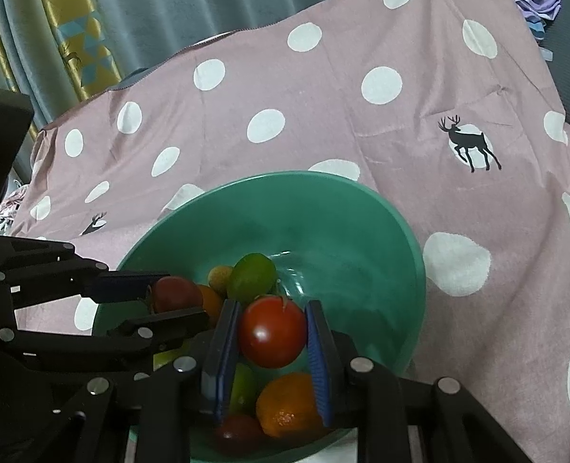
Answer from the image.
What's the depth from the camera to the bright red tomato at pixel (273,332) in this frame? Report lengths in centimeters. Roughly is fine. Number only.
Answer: 10
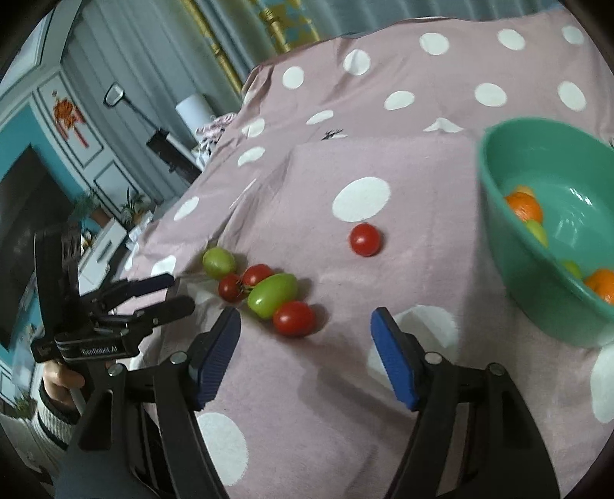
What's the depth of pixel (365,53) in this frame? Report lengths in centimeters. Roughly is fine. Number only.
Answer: 40
